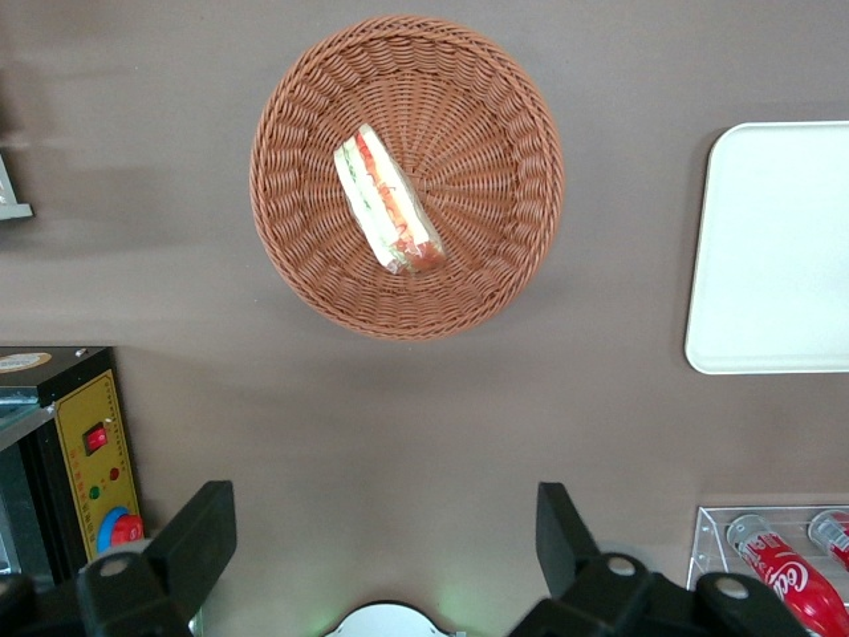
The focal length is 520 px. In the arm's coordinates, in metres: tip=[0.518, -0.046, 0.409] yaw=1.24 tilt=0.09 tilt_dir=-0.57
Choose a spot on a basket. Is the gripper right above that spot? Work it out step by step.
Basket: pixel (453, 106)
Spot straight below the gripper: (422, 280)
Offset right in the picture ≈ 0.032 m
Offset up in the picture ≈ 0.172 m
Picture right, in the arm's axes = (cos(yaw), sin(yaw)) = (cos(1.24), sin(1.24)) = (0.325, 0.946)
Picture up, in the arm's axes = (-sin(yaw), cos(yaw)) = (-0.946, 0.325)
Move = offset right · picture right + offset up · picture up = 0.032 · (0.325, 0.946) + 0.172 · (-0.946, 0.325) = (-0.152, 0.086) m
Goal = tip + move = (0.518, -0.046) + (-0.152, 0.086) = (0.366, 0.040) m
Distance to move = √((-0.152)² + 0.086²) = 0.175 m
Lined up (within 0.02 m)? 0.175 ≥ 0.02, so no
